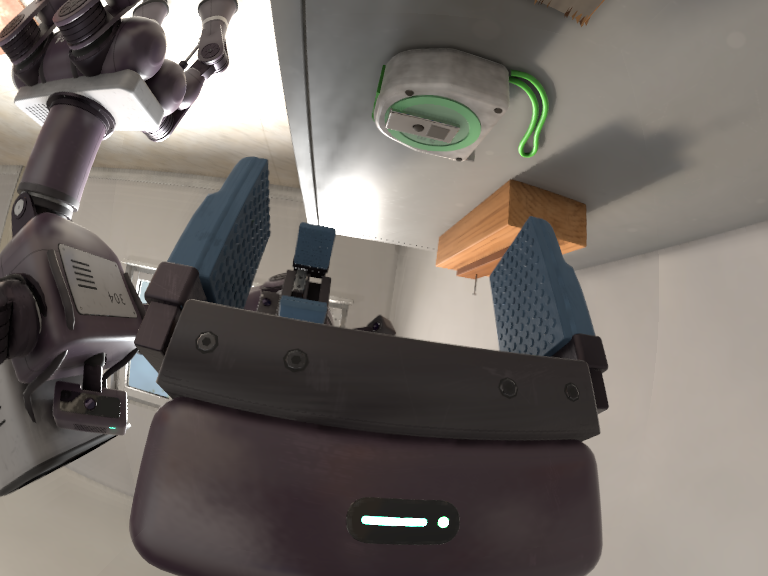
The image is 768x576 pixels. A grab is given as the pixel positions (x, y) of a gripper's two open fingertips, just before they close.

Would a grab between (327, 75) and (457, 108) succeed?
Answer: No

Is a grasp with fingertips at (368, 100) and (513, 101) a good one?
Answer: Yes

